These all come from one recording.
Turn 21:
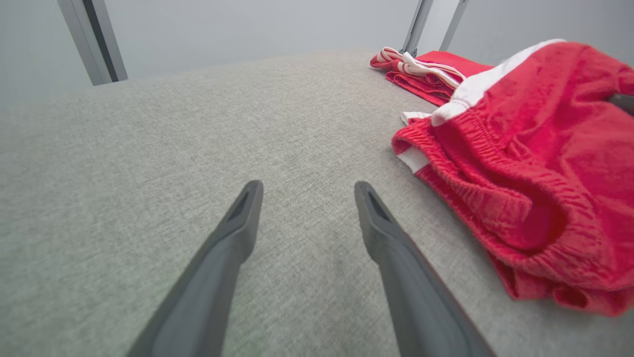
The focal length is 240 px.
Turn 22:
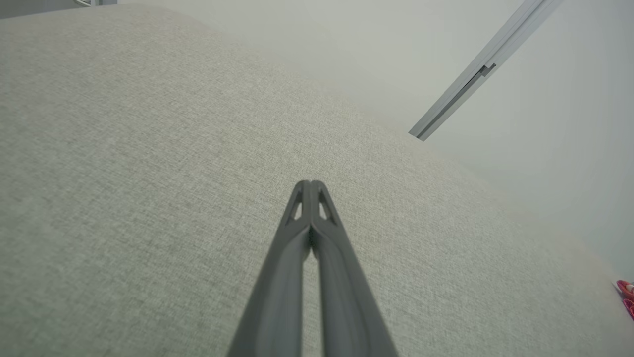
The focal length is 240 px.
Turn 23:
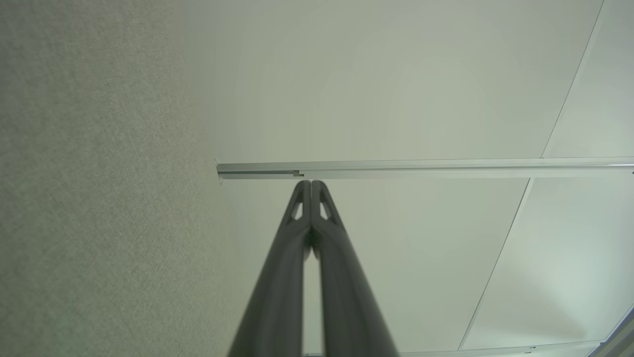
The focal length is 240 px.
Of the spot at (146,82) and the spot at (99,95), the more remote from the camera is the spot at (146,82).
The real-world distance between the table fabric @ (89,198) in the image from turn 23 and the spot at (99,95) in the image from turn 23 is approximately 79 millimeters.
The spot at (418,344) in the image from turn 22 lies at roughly 162 millimeters from the camera.
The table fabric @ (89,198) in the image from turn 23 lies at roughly 170 millimeters from the camera.
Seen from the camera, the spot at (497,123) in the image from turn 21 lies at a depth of 144 millimeters.
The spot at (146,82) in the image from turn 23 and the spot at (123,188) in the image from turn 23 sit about 112 millimeters from each other.
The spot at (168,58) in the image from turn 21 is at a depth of 527 millimeters.
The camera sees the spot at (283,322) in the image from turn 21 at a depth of 93 millimeters.
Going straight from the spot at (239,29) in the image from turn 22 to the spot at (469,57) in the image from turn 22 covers 609 millimeters.
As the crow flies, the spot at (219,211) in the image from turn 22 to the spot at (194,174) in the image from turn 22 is 35 millimeters.
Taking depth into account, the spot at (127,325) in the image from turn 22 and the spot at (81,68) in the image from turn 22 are 219 millimeters apart.
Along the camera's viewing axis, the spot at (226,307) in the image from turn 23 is 409 millimeters out.
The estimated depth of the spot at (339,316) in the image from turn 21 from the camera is 97 millimeters.
